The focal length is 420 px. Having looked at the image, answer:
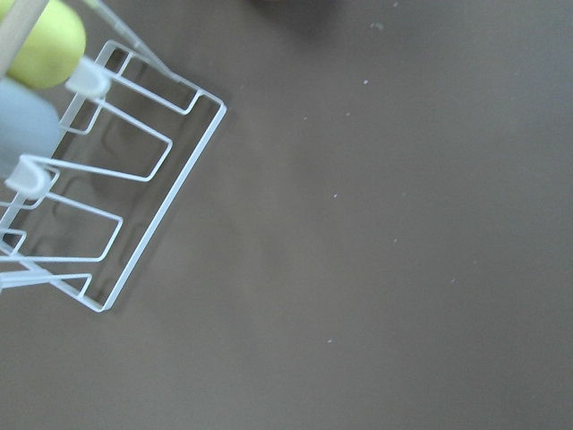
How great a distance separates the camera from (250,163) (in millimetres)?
381

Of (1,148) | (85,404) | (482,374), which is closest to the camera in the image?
(1,148)

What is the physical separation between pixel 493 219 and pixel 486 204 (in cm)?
1.4

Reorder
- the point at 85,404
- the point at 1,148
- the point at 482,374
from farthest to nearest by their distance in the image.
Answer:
1. the point at 85,404
2. the point at 482,374
3. the point at 1,148

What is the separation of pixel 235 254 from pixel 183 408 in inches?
5.70

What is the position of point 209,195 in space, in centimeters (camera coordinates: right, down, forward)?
(-7.2, -2.0, 38.3)

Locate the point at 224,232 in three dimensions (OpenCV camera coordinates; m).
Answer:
(-0.057, 0.014, 0.380)

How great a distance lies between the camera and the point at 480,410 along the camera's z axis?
13.90 inches

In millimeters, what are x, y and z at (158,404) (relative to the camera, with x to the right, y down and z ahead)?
(-116, 169, 376)

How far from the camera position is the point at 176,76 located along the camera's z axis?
1.274 feet

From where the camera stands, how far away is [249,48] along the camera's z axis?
38.8 cm

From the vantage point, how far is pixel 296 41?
1.262ft

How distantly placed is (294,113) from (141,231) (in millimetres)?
178

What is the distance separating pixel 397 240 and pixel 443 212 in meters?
0.05

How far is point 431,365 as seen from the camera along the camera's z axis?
358 mm

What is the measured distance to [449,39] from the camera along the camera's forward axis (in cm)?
37.4

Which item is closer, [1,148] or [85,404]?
[1,148]

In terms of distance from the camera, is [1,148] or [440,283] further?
[440,283]

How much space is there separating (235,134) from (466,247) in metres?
0.23

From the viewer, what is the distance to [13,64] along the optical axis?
0.28 meters

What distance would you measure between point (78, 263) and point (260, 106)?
224 mm

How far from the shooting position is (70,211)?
15.46 inches
